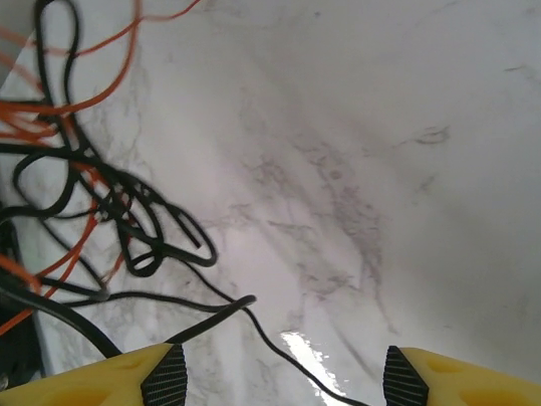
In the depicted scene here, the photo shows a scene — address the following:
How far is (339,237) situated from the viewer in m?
0.17

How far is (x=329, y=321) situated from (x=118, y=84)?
0.25m

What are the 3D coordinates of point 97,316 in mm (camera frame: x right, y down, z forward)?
(-114, 75, 263)

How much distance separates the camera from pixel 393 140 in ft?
0.55

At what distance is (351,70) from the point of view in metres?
0.19

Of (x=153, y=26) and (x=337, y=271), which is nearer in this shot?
(x=337, y=271)

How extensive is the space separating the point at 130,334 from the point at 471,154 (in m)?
0.21

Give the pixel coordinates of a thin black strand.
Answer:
(258, 322)

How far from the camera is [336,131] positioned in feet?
0.61

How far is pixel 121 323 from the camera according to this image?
24.6cm

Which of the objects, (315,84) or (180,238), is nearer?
(315,84)

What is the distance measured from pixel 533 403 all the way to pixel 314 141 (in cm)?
14.5

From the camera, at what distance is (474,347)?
0.13 meters

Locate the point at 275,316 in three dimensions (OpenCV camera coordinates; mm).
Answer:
(2, 52, 181)

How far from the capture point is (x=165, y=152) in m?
0.26

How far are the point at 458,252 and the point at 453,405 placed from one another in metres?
0.09

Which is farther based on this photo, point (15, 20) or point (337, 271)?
point (15, 20)

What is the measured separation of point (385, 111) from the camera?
17.2 cm
